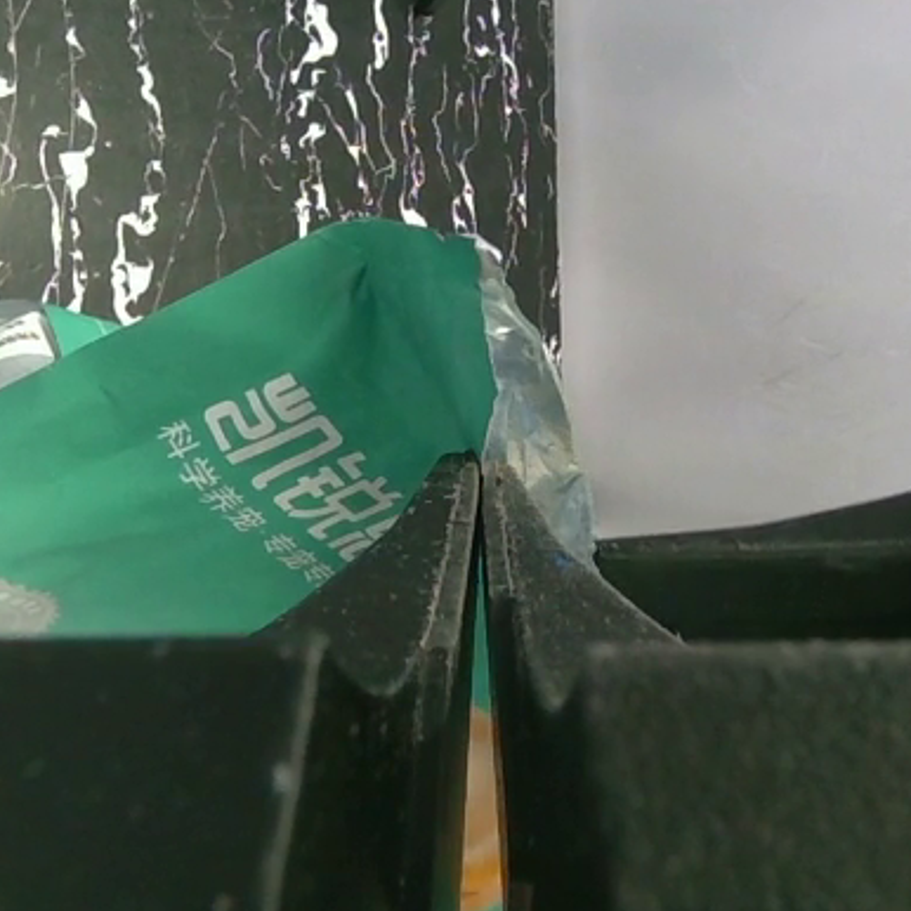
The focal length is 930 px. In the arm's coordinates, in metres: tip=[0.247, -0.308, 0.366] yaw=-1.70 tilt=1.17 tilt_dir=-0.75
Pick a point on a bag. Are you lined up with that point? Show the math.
Bag: pixel (201, 447)
Where the gripper would land if it went straight down: (353, 469)
Gap right in the image ≈ -0.016 m
Gap up in the image ≈ 0.003 m
Image right, in the arm's axes = (cos(yaw), sin(yaw)) = (cos(-1.70), sin(-1.70)) = (-0.129, -0.992)
Image up, in the arm's axes = (-sin(yaw), cos(yaw)) = (0.992, -0.129)
Move = gap right × image right + gap up × image up = -0.016 × (-0.129, -0.992) + 0.003 × (0.992, -0.129) = (0.005, 0.015) m
Target = tip + move = (0.247, -0.308) + (0.005, 0.015) = (0.252, -0.293) m
Distance to move = √(0.005² + 0.015²) = 0.016 m
Lined up (within 0.02 m)? 0.016 < 0.02, so yes
